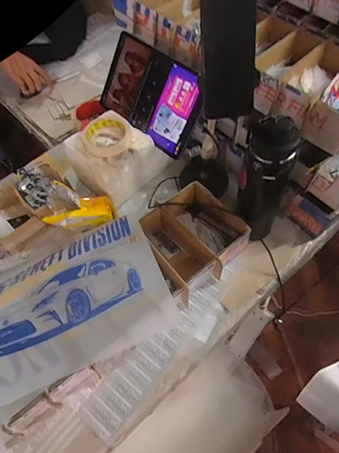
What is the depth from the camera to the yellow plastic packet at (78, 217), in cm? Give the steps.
Edge pixels: (54, 191), (114, 209)
Physical size parallel to the image plane ~ 12.4 cm
Size in the image = sqrt((114 - 54)**2 + (209 - 191)**2) = 63 px
Focal length ~ 340 px
Distance = focal length * physical size / size in the image = 340 * 12.4 / 63 = 66.9 cm
